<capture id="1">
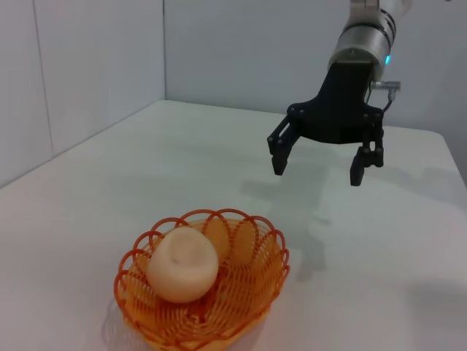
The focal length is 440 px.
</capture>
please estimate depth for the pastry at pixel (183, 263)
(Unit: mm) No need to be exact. Approx. 352 mm
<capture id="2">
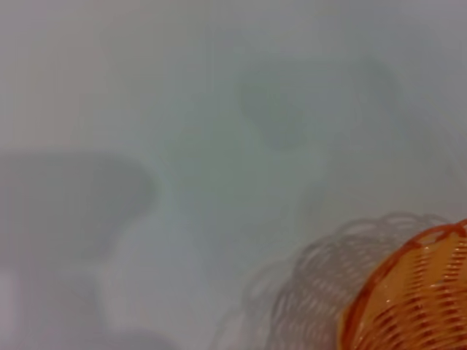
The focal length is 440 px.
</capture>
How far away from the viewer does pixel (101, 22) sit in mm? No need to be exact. Approx. 231 mm
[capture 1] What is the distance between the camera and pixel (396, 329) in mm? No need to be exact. Approx. 362 mm
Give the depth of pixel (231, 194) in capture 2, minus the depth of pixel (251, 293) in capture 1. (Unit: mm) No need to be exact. -145 mm
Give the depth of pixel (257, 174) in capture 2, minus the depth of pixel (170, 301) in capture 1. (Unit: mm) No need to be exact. -120 mm
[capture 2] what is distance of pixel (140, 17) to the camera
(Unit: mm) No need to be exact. Approx. 237 mm
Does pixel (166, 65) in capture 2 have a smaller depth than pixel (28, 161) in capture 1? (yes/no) Yes
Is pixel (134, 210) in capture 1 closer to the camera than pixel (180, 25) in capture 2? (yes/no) No
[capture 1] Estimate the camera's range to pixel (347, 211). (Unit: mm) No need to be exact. Approx. 535 mm
